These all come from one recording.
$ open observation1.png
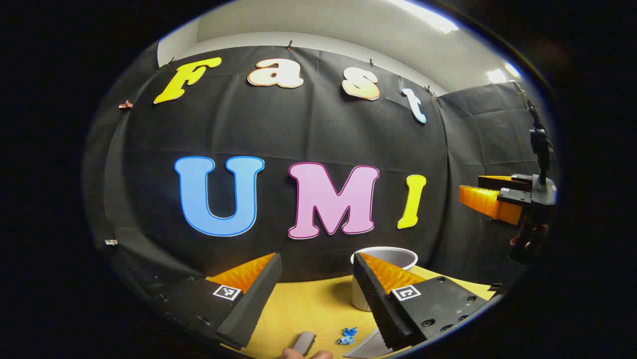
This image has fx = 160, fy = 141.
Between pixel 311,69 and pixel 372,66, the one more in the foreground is pixel 311,69.
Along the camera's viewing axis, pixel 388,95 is 69 centimeters out.
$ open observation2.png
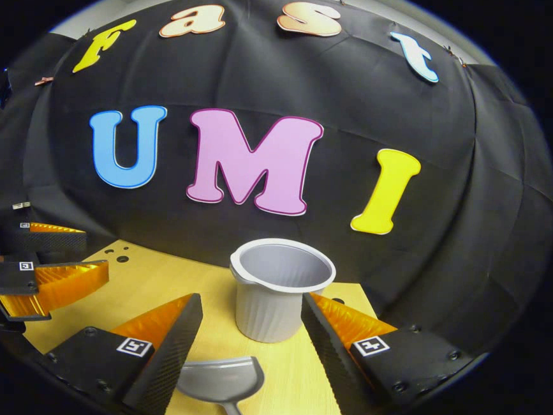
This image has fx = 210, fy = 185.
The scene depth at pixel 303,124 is 50 centimeters.
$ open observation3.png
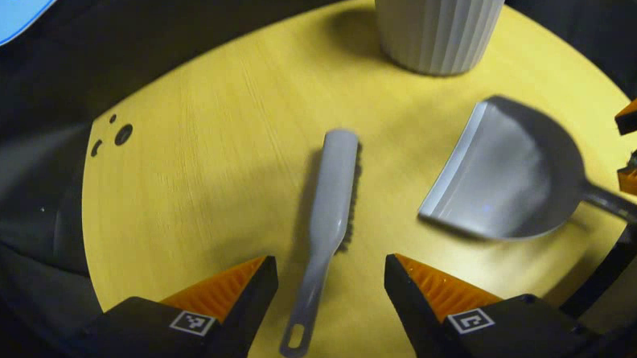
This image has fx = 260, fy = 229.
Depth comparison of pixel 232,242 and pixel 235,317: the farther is pixel 232,242.
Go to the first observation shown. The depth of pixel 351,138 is 58 centimeters.
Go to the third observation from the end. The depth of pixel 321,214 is 54 centimeters.
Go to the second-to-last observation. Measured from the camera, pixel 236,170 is 55 centimeters away.
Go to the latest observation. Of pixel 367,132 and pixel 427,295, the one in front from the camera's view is pixel 427,295.
